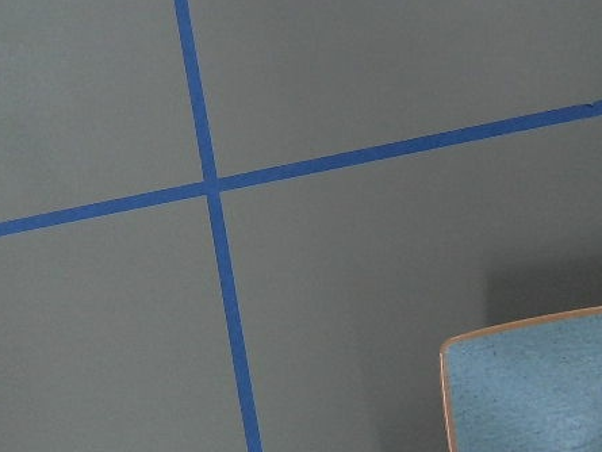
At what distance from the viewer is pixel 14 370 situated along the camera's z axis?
18.49 inches

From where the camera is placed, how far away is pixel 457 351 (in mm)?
364

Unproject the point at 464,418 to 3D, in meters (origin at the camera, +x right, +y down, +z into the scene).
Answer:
(0.095, 0.112, 0.366)

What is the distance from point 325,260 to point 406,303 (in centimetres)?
6.3

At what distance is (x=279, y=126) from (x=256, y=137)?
1.9 centimetres

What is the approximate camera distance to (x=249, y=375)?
445 millimetres

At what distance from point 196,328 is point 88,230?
110 mm

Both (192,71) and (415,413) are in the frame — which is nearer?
(415,413)

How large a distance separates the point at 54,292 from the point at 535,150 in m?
0.360

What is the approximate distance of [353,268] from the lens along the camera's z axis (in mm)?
440

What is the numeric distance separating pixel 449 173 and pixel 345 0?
14.8 cm

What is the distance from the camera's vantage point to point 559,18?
43.1 centimetres

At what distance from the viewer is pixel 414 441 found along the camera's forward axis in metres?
0.427

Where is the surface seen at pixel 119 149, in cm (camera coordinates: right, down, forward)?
(-13.5, -5.7, 46.9)

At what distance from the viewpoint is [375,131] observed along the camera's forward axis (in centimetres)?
44.4

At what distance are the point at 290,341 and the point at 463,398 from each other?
12.9 cm

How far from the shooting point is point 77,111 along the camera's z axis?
1.561 ft

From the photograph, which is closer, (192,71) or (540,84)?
(540,84)

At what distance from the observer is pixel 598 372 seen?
36.5 cm

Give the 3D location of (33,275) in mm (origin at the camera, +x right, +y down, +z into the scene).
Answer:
(-200, 37, 472)
